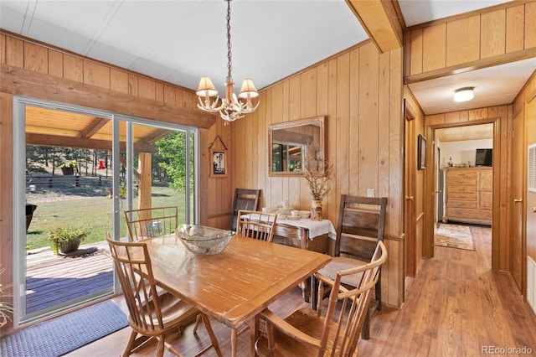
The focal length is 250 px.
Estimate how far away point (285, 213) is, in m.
3.157
